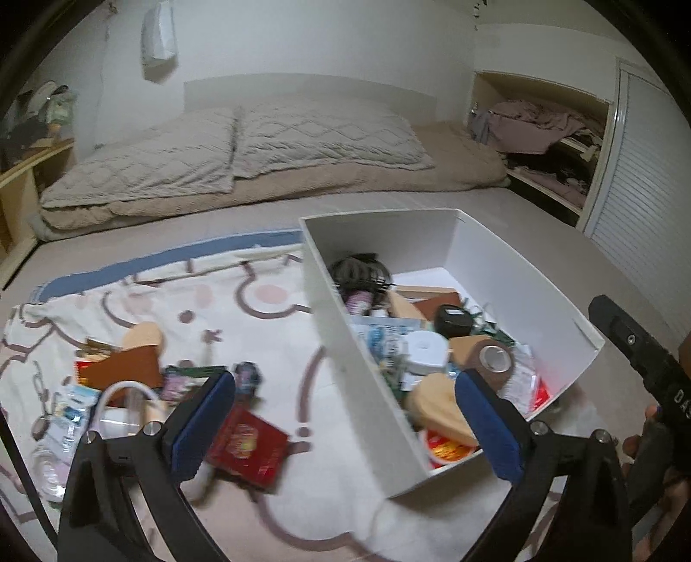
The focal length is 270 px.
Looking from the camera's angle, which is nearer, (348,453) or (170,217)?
(348,453)

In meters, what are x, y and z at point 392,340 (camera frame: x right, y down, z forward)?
(0.051, 0.046, 0.271)

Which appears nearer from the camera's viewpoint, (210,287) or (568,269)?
(210,287)

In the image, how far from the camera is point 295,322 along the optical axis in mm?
332

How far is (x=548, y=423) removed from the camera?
0.22 metres

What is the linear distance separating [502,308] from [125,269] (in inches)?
24.89

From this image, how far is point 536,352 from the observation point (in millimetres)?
278

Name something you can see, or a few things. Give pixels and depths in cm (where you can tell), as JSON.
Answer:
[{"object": "white cable", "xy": [130, 384]}, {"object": "red packet", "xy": [248, 448], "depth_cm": 17.5}, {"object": "box", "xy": [328, 329]}, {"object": "patterned cloth", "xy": [241, 298], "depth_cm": 35.0}, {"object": "white disc", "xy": [426, 351], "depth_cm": 23.9}]

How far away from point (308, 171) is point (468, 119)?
1.05 meters

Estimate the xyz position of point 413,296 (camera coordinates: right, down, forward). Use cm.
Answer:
(10.2, -0.1, 37.6)

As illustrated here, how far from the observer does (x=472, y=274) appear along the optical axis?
385 mm

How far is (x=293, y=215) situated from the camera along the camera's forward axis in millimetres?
613

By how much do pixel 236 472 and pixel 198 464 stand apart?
0.12 metres

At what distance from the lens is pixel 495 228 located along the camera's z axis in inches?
25.71

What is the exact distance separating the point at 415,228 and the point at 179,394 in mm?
371

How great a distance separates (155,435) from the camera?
58 millimetres

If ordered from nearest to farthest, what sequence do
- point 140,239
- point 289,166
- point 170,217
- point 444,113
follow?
point 140,239 → point 170,217 → point 289,166 → point 444,113

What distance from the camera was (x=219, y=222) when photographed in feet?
1.86
